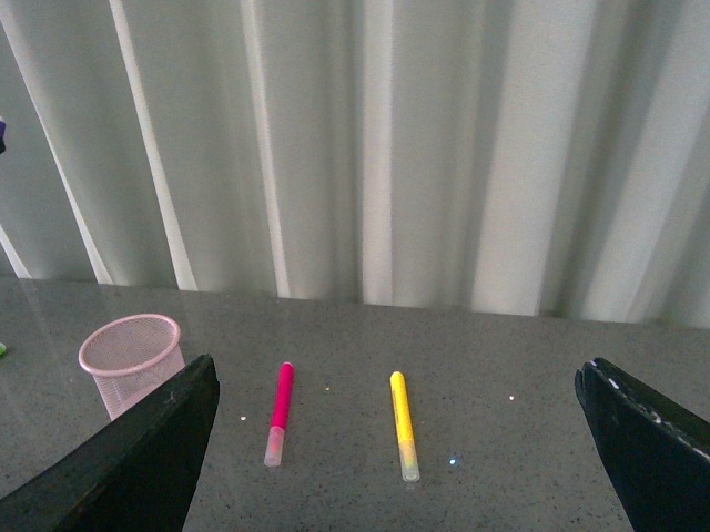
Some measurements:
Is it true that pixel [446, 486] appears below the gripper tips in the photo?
Yes.
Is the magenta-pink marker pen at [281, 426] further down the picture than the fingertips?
Yes.
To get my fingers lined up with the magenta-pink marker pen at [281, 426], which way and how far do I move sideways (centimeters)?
From here, 8.4 cm to the left.
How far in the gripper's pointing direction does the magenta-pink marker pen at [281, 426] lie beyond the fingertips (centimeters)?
23.2 cm or so.
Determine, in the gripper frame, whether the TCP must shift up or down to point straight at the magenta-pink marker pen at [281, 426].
You'd move down.
